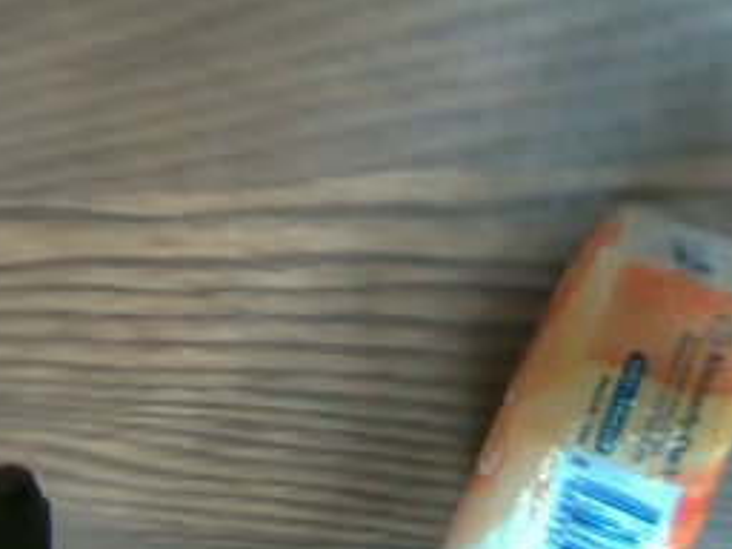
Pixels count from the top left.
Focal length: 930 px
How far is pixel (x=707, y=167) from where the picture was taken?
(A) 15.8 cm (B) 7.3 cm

A

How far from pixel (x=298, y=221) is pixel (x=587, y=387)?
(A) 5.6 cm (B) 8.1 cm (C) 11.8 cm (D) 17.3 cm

B

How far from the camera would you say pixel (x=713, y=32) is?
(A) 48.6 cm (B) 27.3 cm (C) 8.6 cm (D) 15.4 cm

D

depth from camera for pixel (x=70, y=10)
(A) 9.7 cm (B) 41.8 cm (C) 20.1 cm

C

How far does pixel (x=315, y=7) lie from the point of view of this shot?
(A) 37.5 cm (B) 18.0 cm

B

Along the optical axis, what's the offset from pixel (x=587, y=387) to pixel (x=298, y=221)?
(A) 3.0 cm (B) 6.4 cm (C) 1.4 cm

B

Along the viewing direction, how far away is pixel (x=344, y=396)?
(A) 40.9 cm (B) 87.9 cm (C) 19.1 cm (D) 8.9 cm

C

